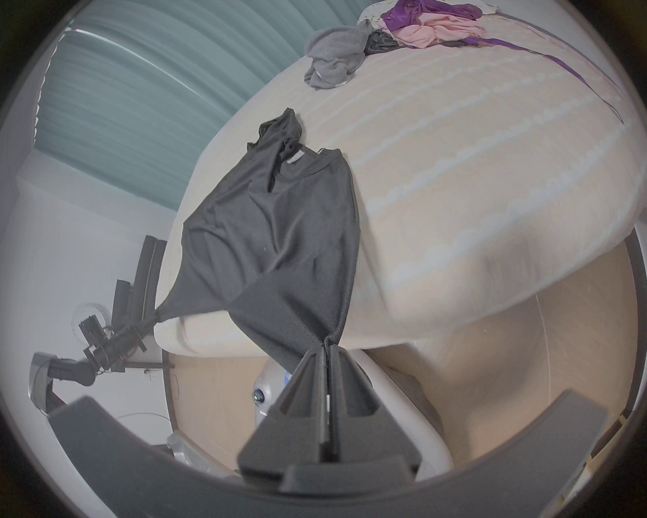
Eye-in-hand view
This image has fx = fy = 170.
<question>How far into the scene is the spot at <185, 329>, counting from the camera? Roughly is fine. Don't use digits.</question>
<answer>Thirty-seven centimetres.</answer>
<question>Depth comparison between the spot at <391, 396> and the spot at <321, 300>: which is farther?</question>
<answer>The spot at <391, 396>.</answer>
<question>which one is more distant the spot at <172, 219> or the spot at <308, 121></question>
<answer>The spot at <172, 219>.</answer>
<question>Which object, the spot at <293, 112> or the spot at <470, 219>, has more distance to the camera?</question>
<answer>The spot at <293, 112>.</answer>
<question>The spot at <470, 219> from the spot at <391, 396>, distance? Roughly is fine. Don't use digits.</question>
<answer>Thirty-two centimetres.</answer>
<question>The spot at <293, 112> is how far from the spot at <185, 329>? Roughly is fine. Don't use digits.</question>
<answer>Fifty-nine centimetres.</answer>
